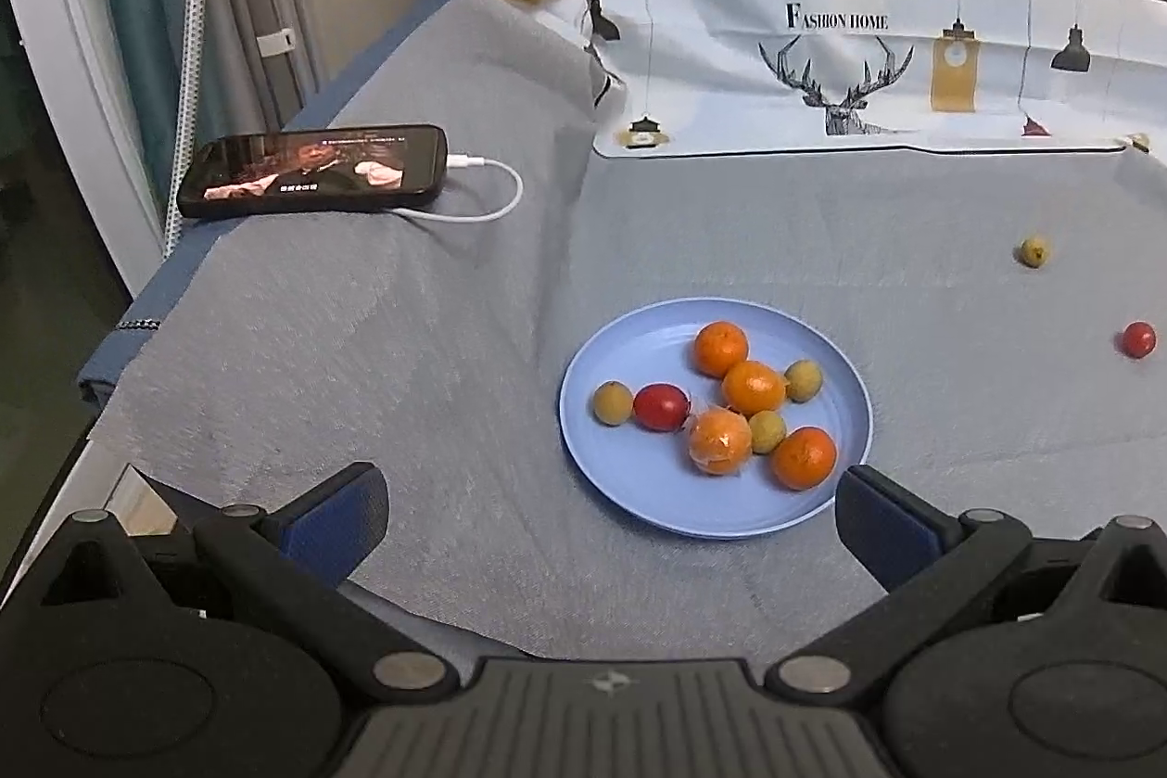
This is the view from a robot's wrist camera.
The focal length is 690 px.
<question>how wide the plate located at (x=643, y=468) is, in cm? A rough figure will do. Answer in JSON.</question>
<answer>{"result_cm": 20}</answer>
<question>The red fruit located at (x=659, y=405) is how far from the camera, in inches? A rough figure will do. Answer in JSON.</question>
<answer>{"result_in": 17}</answer>
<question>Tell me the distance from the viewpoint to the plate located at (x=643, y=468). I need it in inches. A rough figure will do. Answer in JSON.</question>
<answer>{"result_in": 16}</answer>
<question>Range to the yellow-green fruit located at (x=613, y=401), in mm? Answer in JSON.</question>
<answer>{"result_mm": 434}</answer>
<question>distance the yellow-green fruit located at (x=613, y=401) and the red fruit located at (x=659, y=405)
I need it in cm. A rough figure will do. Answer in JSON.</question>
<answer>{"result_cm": 3}</answer>
